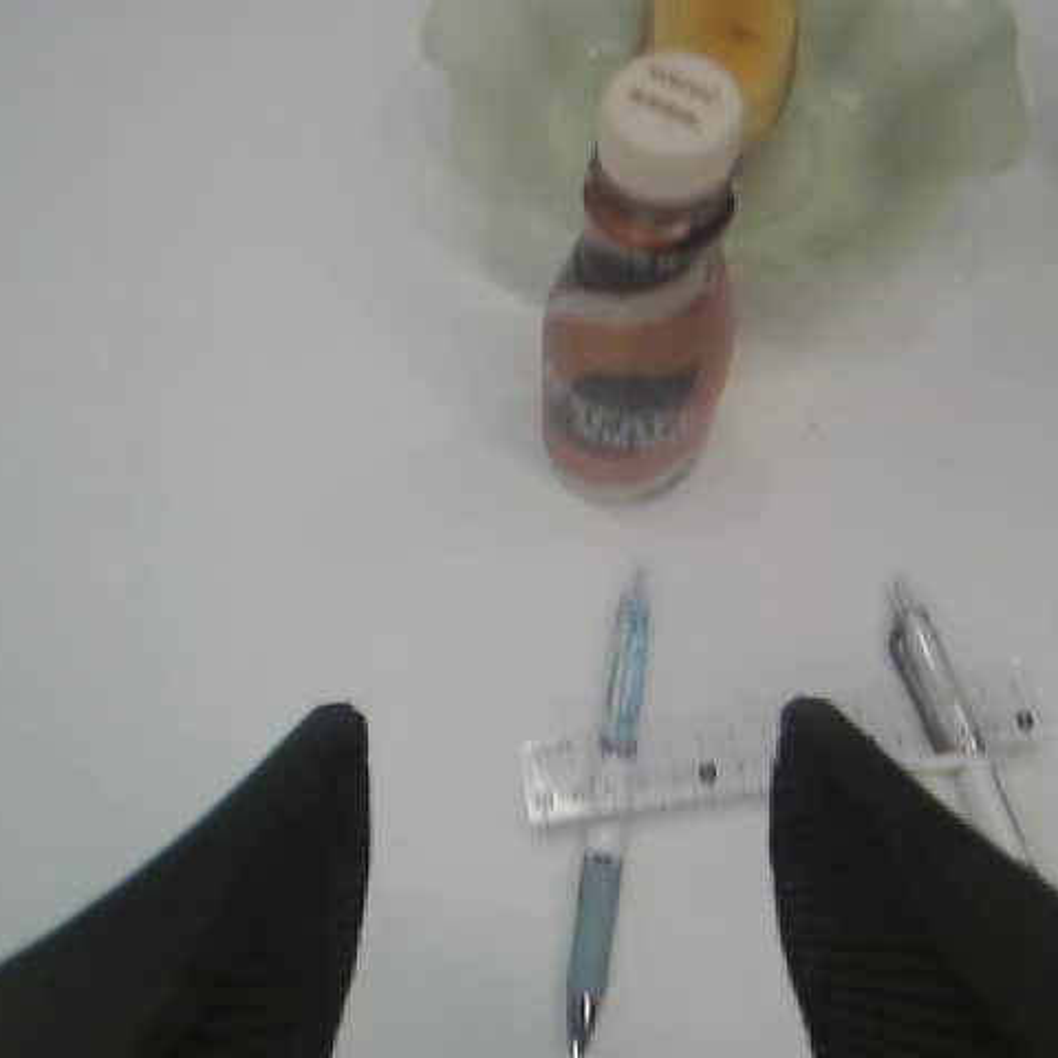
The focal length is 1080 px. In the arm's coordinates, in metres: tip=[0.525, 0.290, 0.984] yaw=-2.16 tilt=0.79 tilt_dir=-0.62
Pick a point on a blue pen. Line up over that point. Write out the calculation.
Blue pen: at (605, 849)
Going straight down, the gripper lands at: (538, 909)
Error right in the picture ≈ 0.020 m
Error up in the picture ≈ 0.016 m
Picture right, in the arm's axes = (cos(yaw), sin(yaw)) = (cos(-2.16), sin(-2.16)) = (-0.556, -0.831)
Picture up, in the arm's axes = (-sin(yaw), cos(yaw)) = (0.831, -0.556)
Move = error right × picture right + error up × picture up = 0.020 × (-0.556, -0.831) + 0.016 × (0.831, -0.556) = (0.002, -0.026) m
Goal = tip + move = (0.525, 0.290) + (0.002, -0.026) = (0.527, 0.264) m
Length of the move = √(0.002² + (-0.026)²) = 0.026 m
Lined up to begin with (within 0.02 m)? 0.026 ≥ 0.02, so no
